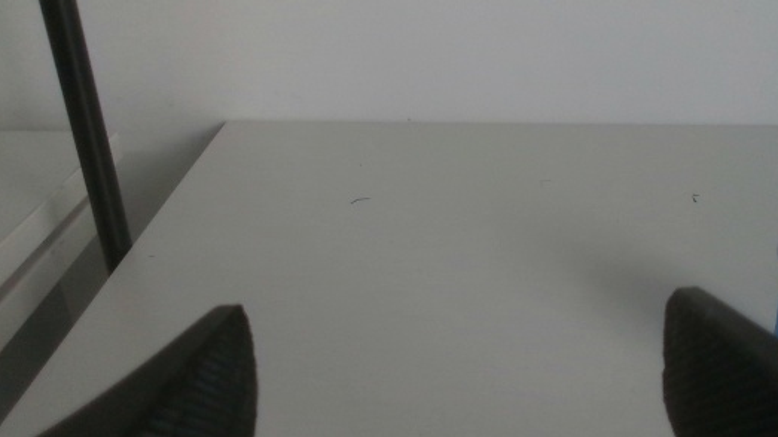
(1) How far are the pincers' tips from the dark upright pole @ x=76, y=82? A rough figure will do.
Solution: 0.37 m.
